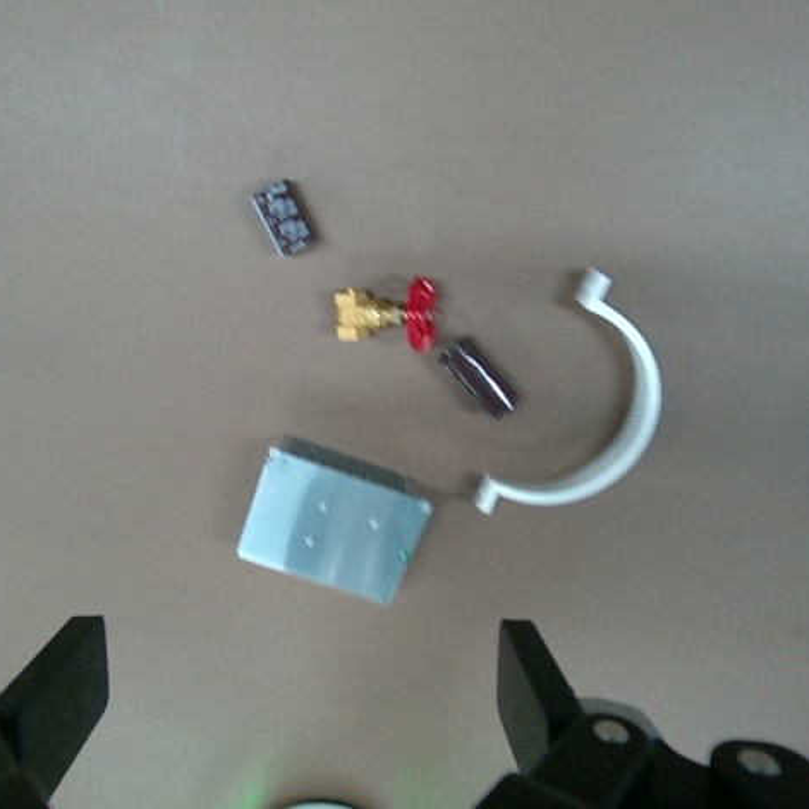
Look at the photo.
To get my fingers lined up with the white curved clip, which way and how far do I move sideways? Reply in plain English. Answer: Estimate: 22.6 cm to the right.
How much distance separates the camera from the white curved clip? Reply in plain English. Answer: Roughly 50.0 cm.
